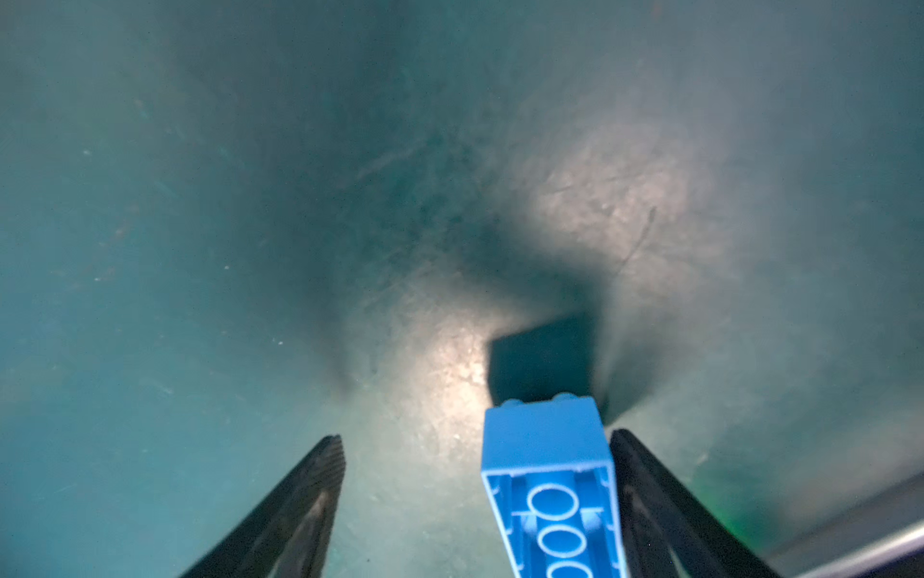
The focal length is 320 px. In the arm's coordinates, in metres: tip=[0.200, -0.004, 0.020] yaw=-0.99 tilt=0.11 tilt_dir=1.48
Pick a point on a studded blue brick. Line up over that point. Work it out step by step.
Studded blue brick: at (546, 458)
Going straight down, the gripper lands at: (462, 419)
Gap right in the image ≈ 0.021 m
Gap up in the image ≈ 0.016 m, after correcting for the viewing angle (in raw pixels, the point is below the landing spot)
Image right, in the arm's axes = (cos(yaw), sin(yaw)) = (cos(-0.99), sin(-0.99)) = (0.549, -0.836)
Image up, in the arm's axes = (-sin(yaw), cos(yaw)) = (0.836, 0.549)
Move = gap right · image right + gap up · image up = 0.021 · (0.549, -0.836) + 0.016 · (0.836, 0.549) = (0.025, -0.009) m
Target = tip + move = (0.200, -0.004) + (0.025, -0.009) = (0.225, -0.013) m
Length of the move = √(0.025² + (-0.009)²) = 0.027 m
Lined up before the move (within 0.02 m)? 0.027 ≥ 0.02, so no
